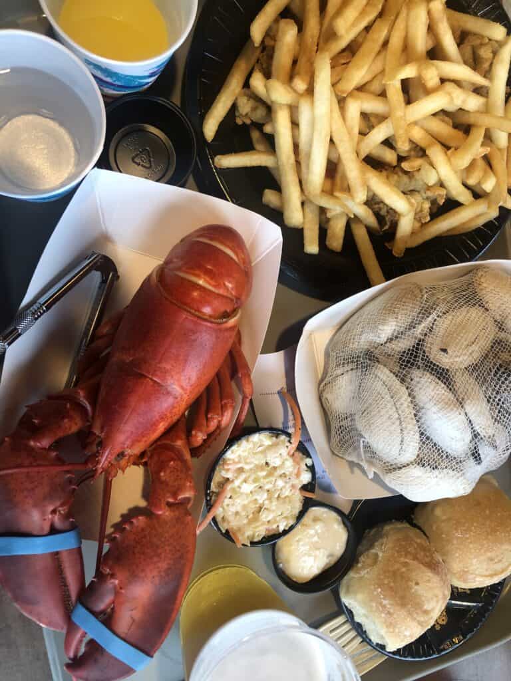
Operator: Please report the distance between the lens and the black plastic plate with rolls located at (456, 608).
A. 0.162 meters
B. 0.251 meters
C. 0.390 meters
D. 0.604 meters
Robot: D
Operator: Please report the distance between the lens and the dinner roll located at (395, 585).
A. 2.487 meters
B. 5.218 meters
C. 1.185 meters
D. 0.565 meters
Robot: D
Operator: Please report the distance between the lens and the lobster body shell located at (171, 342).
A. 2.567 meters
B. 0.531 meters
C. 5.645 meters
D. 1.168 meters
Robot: B
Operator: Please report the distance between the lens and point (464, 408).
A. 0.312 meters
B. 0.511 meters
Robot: B
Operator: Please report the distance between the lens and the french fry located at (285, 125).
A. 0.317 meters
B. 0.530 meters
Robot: B
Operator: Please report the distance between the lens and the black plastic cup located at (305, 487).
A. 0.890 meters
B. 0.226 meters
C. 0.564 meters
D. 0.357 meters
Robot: C
